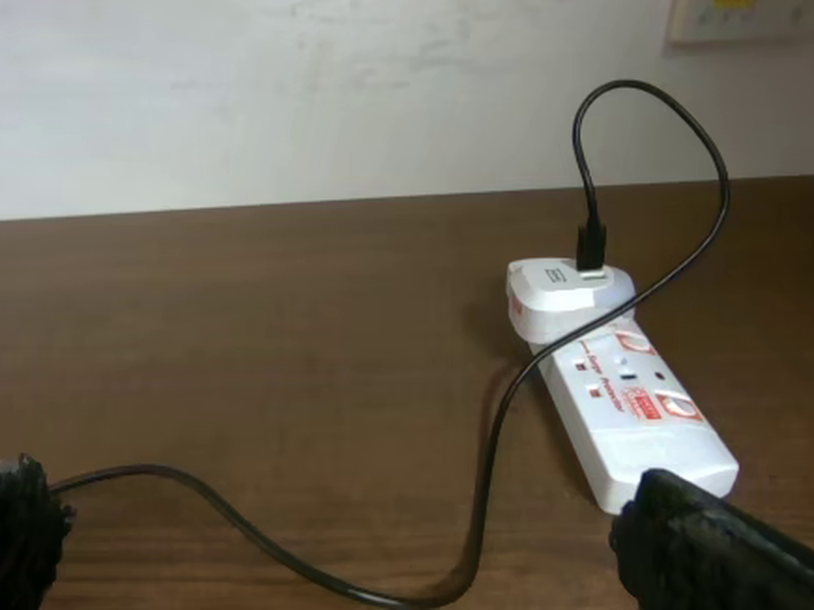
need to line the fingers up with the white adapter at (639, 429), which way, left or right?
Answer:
right
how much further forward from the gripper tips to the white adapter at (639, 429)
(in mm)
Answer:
roughly 166 millimetres
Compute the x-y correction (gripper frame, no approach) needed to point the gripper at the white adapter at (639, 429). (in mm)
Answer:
right: 143 millimetres; down: 122 millimetres
